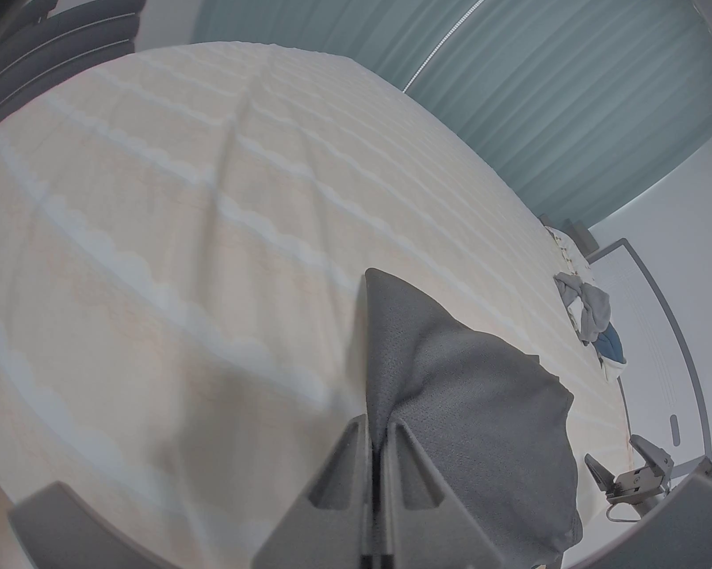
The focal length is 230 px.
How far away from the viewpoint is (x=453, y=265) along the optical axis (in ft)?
0.800

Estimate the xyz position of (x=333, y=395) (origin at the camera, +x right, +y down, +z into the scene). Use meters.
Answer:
(-0.013, 0.057, 0.111)

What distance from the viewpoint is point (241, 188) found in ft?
0.497

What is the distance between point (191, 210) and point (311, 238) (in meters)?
0.081

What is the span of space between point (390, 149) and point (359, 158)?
102 mm

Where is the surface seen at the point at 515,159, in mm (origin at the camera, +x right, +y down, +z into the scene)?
(1004, -832, 1178)

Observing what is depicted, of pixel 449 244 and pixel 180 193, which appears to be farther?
pixel 449 244

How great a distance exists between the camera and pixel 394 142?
359 mm

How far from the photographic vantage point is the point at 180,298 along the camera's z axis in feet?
0.319

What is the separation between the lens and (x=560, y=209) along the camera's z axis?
4.279 feet

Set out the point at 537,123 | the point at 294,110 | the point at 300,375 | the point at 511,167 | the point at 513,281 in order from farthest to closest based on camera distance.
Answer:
the point at 511,167 > the point at 537,123 > the point at 513,281 > the point at 294,110 > the point at 300,375

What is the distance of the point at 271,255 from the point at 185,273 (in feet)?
0.166

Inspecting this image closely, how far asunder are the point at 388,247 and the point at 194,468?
19.5 cm

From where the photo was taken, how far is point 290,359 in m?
0.112

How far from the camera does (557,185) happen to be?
3.890ft

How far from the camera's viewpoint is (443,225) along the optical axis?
0.284m

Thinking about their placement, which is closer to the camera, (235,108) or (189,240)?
(189,240)

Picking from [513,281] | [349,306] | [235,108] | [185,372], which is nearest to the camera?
[185,372]

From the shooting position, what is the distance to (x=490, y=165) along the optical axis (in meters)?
1.266

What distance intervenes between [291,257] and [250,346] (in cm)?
6.2

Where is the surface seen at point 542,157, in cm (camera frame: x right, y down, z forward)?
(117.3, -84.7, 109.7)

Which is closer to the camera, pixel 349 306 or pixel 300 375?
pixel 300 375

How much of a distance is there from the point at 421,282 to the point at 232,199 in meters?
0.161
